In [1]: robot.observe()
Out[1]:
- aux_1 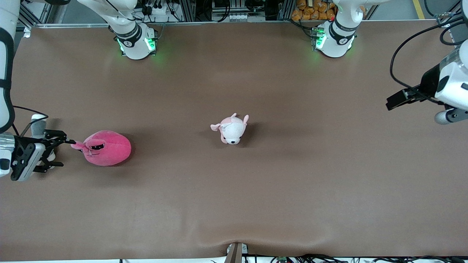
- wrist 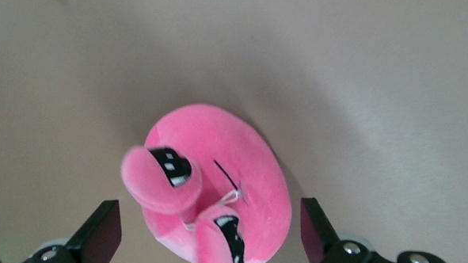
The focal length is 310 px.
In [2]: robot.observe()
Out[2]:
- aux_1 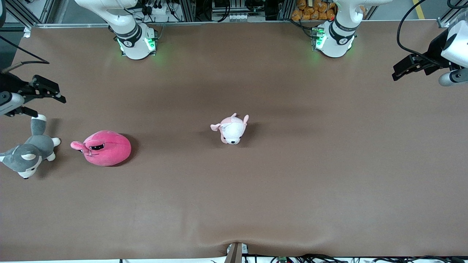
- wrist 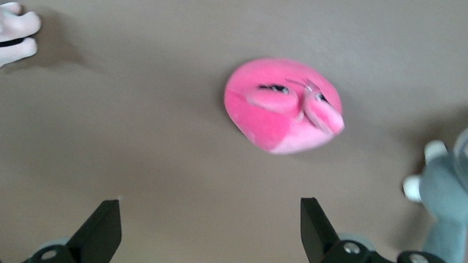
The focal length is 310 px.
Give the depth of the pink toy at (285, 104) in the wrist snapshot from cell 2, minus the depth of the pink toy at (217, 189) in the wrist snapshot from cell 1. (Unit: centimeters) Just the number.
13.7

